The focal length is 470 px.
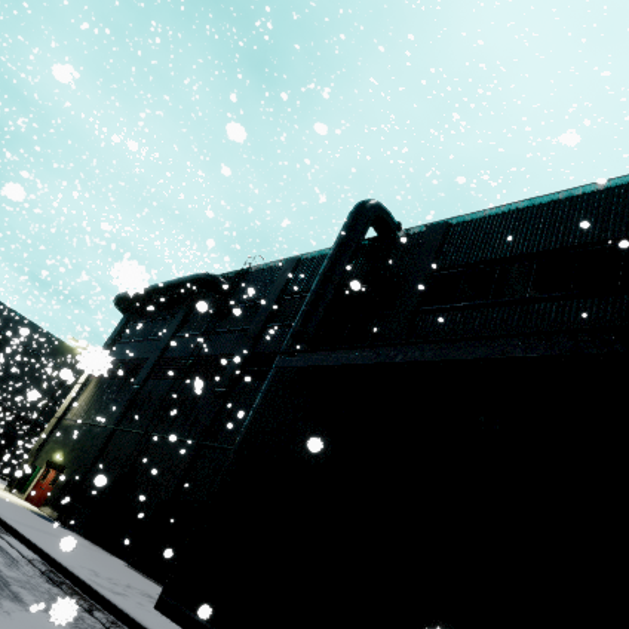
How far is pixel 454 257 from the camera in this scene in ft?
54.5

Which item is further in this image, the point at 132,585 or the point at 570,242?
the point at 570,242

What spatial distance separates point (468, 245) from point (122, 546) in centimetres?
1704

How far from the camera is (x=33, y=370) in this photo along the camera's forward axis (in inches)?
2069

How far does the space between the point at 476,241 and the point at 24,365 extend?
169ft

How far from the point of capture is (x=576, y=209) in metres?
14.5

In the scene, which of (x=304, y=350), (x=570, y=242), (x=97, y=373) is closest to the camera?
(x=97, y=373)

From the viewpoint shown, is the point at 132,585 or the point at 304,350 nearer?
the point at 304,350

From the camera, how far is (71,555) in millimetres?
12784

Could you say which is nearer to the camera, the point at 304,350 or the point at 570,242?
the point at 304,350

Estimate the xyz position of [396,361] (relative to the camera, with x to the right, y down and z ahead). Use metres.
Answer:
(0.75, 0.43, 4.18)

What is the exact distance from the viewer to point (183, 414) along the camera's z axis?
2120 centimetres

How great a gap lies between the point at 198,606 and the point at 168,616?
14.4 inches

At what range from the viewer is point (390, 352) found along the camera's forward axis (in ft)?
14.1

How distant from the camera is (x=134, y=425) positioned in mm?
23471

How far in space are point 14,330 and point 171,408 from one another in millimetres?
38769

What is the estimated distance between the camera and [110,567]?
539 inches

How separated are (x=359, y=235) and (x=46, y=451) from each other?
2293 cm

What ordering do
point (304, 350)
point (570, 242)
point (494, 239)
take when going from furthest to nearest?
1. point (494, 239)
2. point (570, 242)
3. point (304, 350)

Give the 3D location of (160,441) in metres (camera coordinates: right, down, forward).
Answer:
(-6.72, 5.69, 20.91)

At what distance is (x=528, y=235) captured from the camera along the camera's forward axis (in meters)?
15.1

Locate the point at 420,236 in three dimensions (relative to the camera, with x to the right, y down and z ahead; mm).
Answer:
(4205, -2944, 18658)

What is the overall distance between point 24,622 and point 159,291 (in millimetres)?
24360
